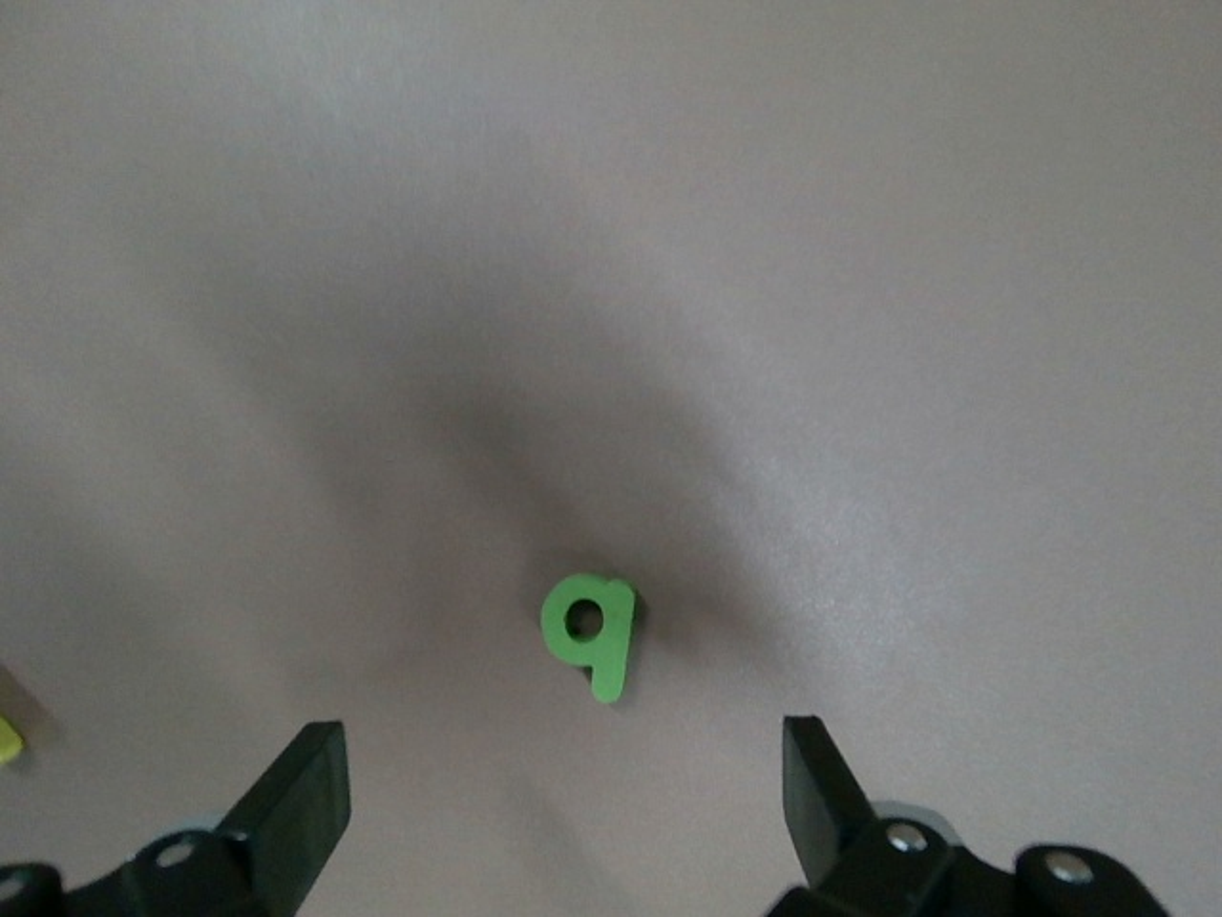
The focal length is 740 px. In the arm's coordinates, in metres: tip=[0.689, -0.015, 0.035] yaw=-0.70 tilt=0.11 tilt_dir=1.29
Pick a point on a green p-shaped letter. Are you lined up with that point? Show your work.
Green p-shaped letter: at (600, 650)
Where the gripper would land: (581, 676)
Offset right in the image ≈ 0.006 m
Offset up in the image ≈ 0.009 m
Image right, in the arm's axes = (cos(yaw), sin(yaw)) = (cos(-0.70), sin(-0.70)) = (0.765, -0.644)
Image up, in the arm's axes = (-sin(yaw), cos(yaw)) = (0.644, 0.765)
Move = offset right × image right + offset up × image up = 0.006 × (0.765, -0.644) + 0.009 × (0.644, 0.765) = (0.010, 0.003) m
New position = tip + move = (0.689, -0.015) + (0.010, 0.003) = (0.699, -0.012) m
Length of the move = √(0.010² + 0.003²) = 0.010 m
Lined up (within 0.02 m)? 0.010 < 0.02, so yes
